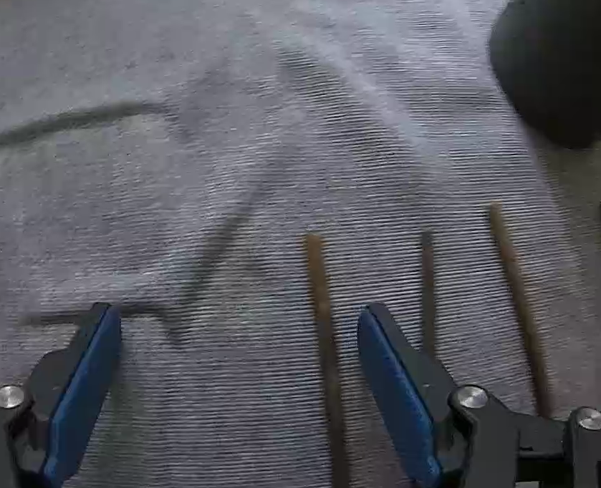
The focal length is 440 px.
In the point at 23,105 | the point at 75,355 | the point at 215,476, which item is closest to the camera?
the point at 75,355

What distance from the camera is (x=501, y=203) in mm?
153

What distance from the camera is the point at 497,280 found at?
0.145m

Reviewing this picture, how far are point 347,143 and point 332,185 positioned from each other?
0.017m

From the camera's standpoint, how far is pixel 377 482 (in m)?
0.122

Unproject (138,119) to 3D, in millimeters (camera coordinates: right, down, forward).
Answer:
(-57, -44, 143)

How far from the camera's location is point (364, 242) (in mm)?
142

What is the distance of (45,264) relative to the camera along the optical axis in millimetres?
125

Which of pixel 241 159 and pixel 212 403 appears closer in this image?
pixel 212 403

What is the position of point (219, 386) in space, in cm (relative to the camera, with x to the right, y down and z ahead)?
(-2.3, 4.3, 12.4)

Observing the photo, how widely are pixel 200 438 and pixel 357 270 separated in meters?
0.071

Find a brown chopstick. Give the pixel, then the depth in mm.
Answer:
(325,350), 131 mm

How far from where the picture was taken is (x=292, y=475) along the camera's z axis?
4.73 inches

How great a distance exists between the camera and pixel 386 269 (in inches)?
5.55

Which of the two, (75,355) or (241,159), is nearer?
(75,355)

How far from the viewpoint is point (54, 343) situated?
120mm

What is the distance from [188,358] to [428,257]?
8.3 cm

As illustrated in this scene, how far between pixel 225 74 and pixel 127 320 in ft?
0.311
